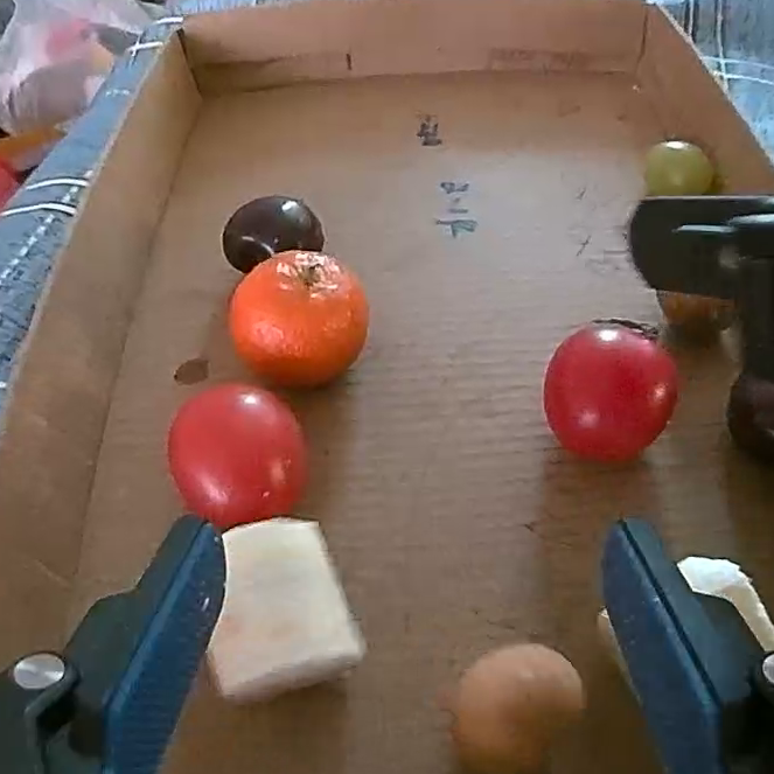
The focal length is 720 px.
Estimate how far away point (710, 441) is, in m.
0.17
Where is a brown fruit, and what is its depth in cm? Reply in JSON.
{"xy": [518, 708], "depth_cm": 11.7}
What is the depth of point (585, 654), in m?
0.14
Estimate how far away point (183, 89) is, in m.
0.27
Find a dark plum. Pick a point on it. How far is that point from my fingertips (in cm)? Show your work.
Where the fingertips would meet: pixel (412, 528), depth ≈ 13.1 cm
Dark plum: pixel (273, 231), depth ≈ 20.0 cm
Ahead = object depth - fingertip depth = 20.0 - 13.1 = 6.9 cm
Right of the fingertips ≈ -3.9 cm
Down from the fingertips ≈ -6.6 cm
Distance = √(ahead² + right² + down²) = √(6.9² + (-3.9)² + (-6.6)²) = 10.3 cm
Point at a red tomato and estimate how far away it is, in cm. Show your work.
Position in the image: (236, 453)
Edges: (168, 468), (306, 436)
Size in the image = √((306 - 168)² + (468 - 436)²) = 142 px
Actual size ≈ 3.1 cm
Distance = focal length · actual size / size in the image = 720 · 3.1 / 142 = 15.7 cm
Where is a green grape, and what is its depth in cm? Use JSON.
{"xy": [680, 167], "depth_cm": 22.0}
